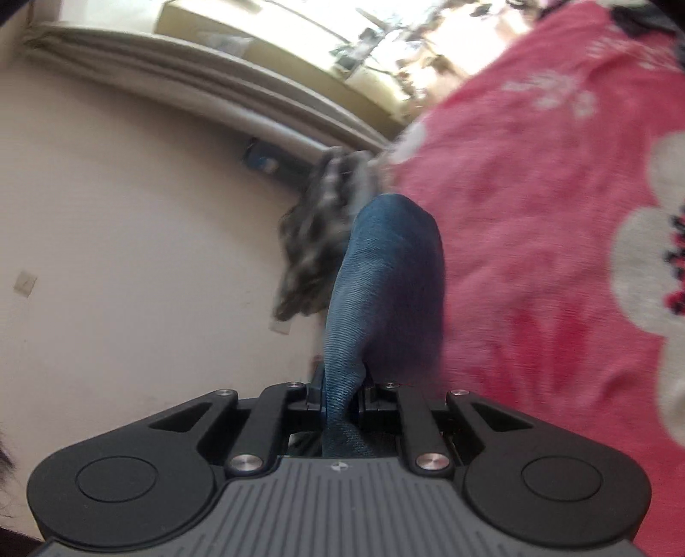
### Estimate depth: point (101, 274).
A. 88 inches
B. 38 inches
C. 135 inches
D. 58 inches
B

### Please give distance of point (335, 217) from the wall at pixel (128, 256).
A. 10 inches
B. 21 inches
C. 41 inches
C

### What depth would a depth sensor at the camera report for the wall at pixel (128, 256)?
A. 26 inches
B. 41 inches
B

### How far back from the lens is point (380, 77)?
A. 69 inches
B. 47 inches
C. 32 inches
A

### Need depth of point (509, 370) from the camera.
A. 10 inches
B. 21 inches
A

